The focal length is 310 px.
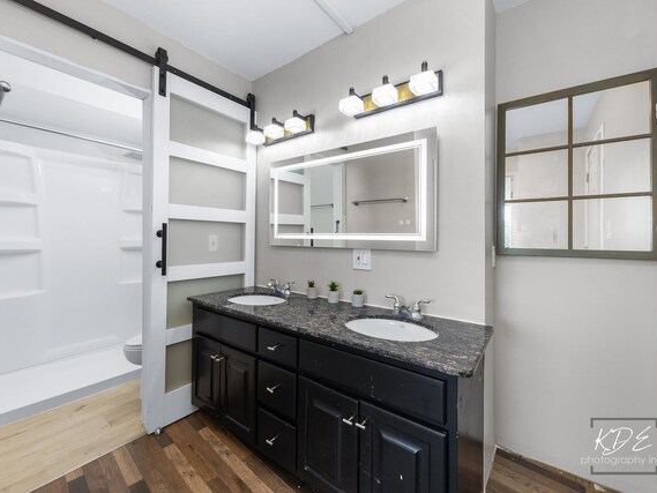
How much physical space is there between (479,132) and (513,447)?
5.58 feet

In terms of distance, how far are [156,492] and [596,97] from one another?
9.24 ft

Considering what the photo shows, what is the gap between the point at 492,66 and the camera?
1654mm

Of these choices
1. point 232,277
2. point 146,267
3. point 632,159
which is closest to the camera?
point 632,159

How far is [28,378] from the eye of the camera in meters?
2.42

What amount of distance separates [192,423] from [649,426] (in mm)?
2425

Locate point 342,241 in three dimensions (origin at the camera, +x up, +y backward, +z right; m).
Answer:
(0.03, -1.93, 0.08)

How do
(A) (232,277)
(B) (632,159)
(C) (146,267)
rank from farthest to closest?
(A) (232,277) → (C) (146,267) → (B) (632,159)

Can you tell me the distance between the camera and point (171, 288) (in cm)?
199

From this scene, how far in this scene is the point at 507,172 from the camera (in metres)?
1.72

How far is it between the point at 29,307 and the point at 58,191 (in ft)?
3.44

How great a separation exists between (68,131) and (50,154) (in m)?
0.26

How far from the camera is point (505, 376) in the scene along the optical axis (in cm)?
175

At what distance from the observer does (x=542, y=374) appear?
1655mm

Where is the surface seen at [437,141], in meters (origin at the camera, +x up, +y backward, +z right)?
(0.53, -1.58, 0.55)

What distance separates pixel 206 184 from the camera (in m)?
2.16

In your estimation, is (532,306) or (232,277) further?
(232,277)

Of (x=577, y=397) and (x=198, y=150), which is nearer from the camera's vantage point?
(x=577, y=397)

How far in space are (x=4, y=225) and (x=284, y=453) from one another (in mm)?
2918

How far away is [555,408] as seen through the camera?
1631 millimetres

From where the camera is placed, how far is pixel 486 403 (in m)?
1.58

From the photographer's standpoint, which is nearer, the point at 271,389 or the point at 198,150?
the point at 271,389

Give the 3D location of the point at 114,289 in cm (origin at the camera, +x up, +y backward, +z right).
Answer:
(-44, -313, -220)
